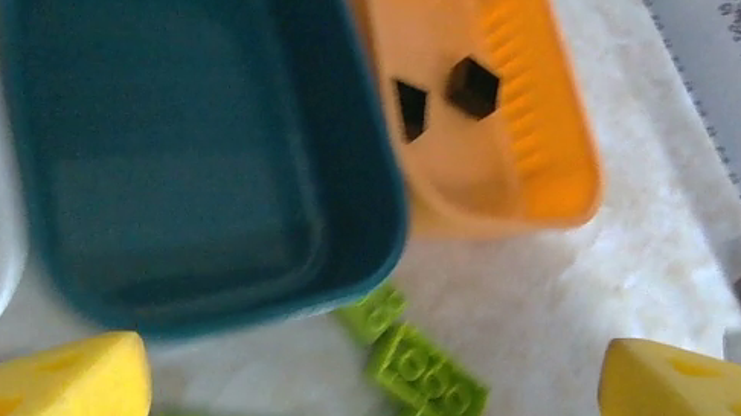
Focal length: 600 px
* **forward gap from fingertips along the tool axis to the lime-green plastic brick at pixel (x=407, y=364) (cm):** 16.2
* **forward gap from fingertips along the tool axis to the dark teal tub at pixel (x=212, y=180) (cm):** 20.3
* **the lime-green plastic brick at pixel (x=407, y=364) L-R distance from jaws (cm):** right: 1.8
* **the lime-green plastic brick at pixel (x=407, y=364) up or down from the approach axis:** down
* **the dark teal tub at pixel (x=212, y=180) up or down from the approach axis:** down
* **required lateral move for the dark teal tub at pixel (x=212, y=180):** left
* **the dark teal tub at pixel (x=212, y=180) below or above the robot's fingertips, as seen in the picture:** above
